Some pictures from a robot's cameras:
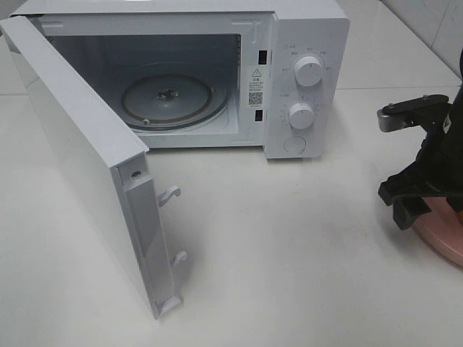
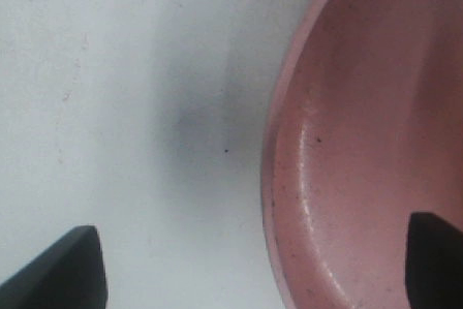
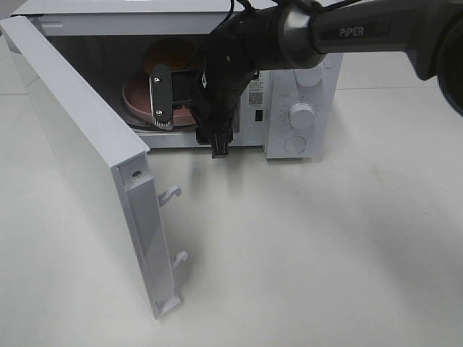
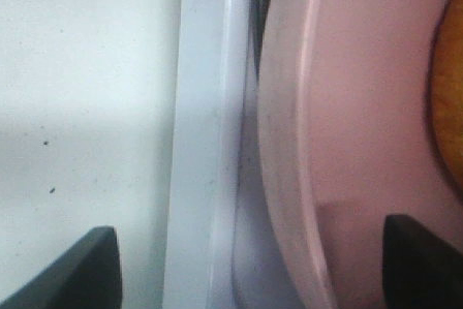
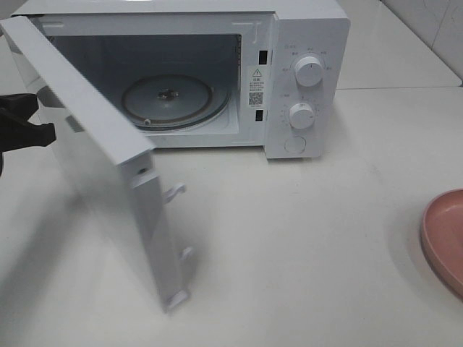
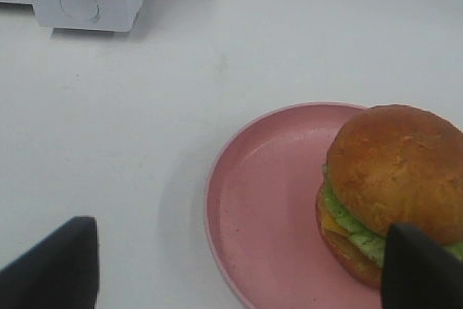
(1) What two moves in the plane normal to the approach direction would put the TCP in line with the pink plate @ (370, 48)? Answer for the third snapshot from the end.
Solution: 40 mm to the right; 36 mm up
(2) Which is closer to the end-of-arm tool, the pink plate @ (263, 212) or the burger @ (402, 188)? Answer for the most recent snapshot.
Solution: The burger
